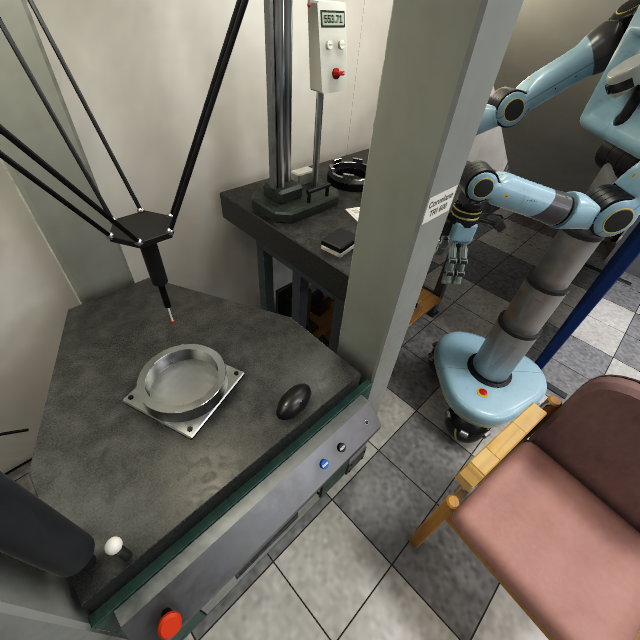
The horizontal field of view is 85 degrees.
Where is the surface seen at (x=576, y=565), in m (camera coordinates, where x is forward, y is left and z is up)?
(0.876, -0.651, -0.623)

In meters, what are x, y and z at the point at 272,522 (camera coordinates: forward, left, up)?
(0.734, 0.101, -0.430)

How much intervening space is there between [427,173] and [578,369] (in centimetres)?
198.9

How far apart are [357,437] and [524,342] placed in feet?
2.811

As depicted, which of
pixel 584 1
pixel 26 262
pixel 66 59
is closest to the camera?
pixel 66 59

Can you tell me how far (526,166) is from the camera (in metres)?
2.499

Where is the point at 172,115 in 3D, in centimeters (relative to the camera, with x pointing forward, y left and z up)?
(109.1, 46.6, 64.6)

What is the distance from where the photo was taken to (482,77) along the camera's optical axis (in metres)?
0.499

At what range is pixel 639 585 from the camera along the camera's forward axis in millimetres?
855

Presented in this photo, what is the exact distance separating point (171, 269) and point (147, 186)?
0.341 metres

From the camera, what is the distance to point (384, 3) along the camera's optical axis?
142.5 centimetres

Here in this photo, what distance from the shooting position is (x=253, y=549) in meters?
0.705

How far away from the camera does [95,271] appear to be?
101.0 centimetres

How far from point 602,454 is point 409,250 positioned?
2.772 feet

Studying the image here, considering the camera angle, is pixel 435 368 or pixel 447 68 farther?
pixel 435 368

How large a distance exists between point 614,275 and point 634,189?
846mm

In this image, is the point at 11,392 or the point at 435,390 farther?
the point at 435,390

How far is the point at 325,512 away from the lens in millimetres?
1348

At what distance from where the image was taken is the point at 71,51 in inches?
33.62

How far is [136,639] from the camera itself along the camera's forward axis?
0.581 m

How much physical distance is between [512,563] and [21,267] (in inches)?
62.24

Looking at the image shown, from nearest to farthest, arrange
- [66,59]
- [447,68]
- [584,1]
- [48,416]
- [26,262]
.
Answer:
[447,68], [48,416], [66,59], [26,262], [584,1]
